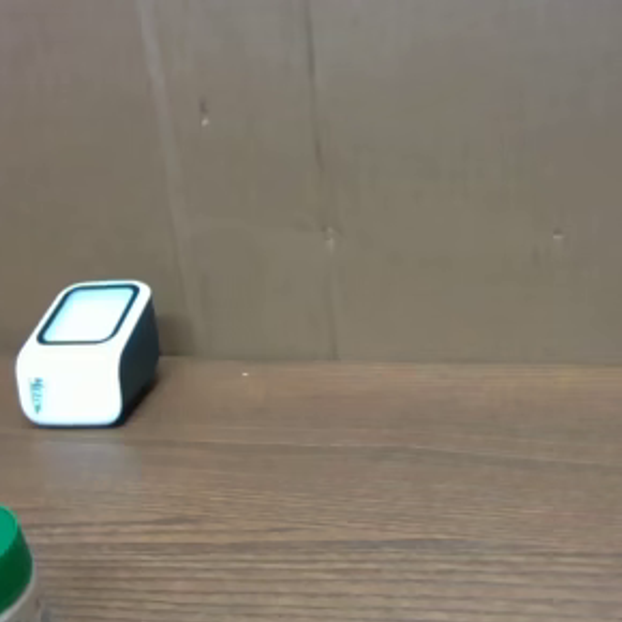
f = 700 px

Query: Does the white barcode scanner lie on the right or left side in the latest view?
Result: left
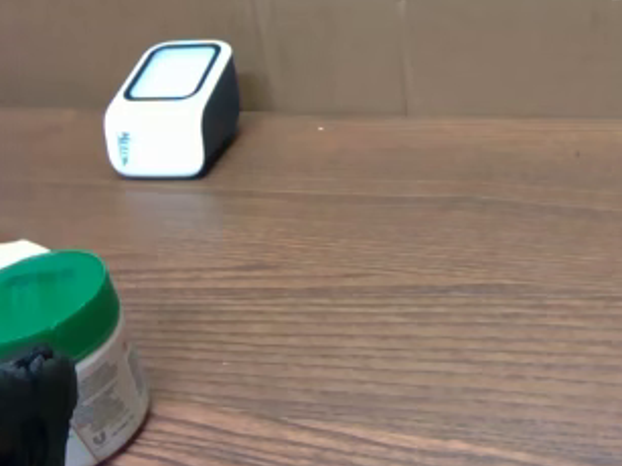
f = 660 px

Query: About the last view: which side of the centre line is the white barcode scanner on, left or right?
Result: left
